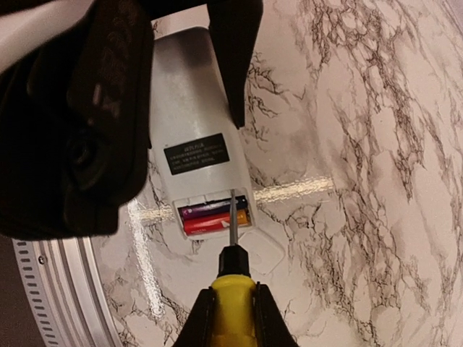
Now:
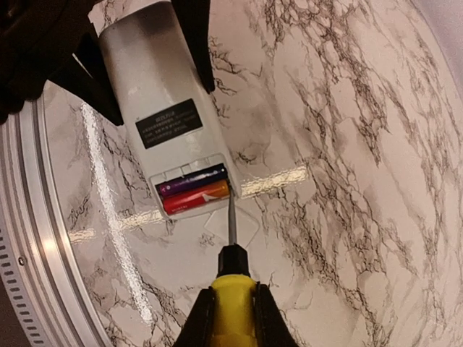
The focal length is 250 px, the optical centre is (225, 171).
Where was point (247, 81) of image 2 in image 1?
[289, 103]
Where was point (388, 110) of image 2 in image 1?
[425, 144]
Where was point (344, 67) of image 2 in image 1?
[387, 95]
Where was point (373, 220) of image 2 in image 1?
[396, 256]
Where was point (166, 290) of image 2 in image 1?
[184, 305]
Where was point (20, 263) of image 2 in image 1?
[40, 262]
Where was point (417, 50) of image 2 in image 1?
[459, 80]
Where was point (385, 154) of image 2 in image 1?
[417, 190]
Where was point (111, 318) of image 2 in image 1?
[125, 324]
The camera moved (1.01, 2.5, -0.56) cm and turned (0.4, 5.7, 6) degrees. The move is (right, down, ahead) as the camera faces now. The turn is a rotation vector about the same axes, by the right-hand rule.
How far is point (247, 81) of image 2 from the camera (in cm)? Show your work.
Match in image 1: (289, 103)
Lens distortion: too large to triangulate
Depth ≈ 27.1 cm
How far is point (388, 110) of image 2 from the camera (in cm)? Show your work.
Match in image 1: (425, 144)
Lens distortion: too large to triangulate
Depth ≈ 30.0 cm
